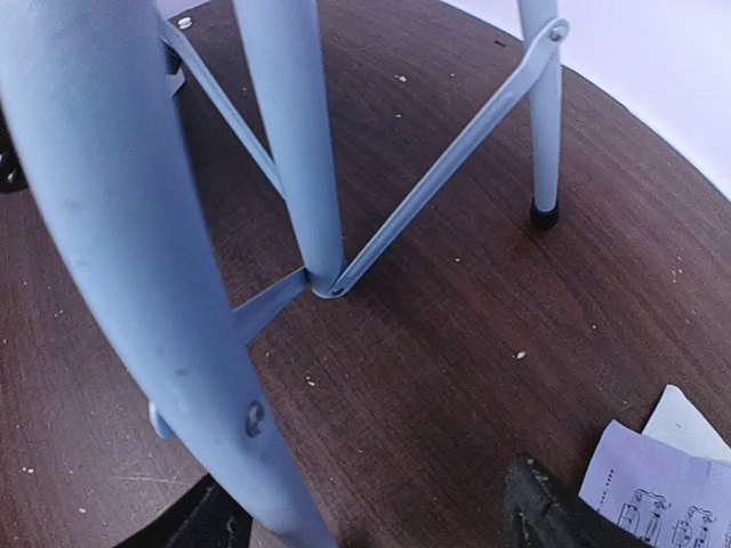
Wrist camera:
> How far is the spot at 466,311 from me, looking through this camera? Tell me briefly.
The z-distance from the camera to the spot at 466,311 is 21.1 centimeters.
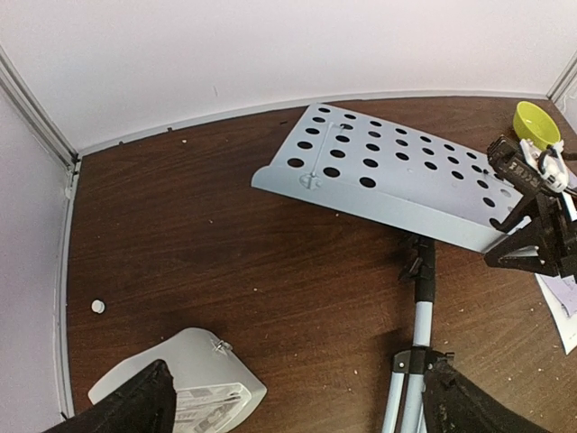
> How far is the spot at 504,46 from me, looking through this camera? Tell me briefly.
The z-distance from the camera to the spot at 504,46 is 44.9 centimeters.
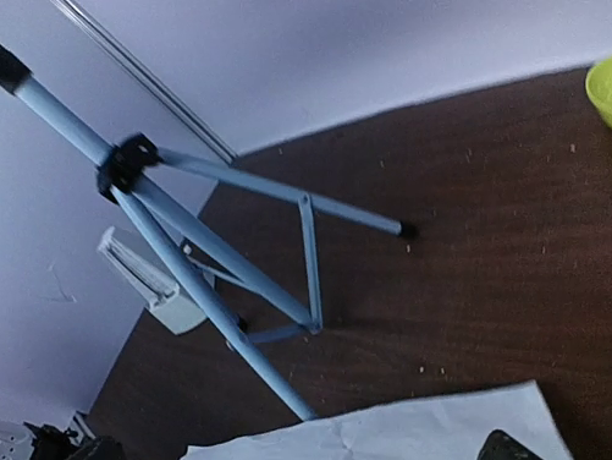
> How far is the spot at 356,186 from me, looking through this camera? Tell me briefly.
The z-distance from the camera to the spot at 356,186 is 60.9 centimeters.
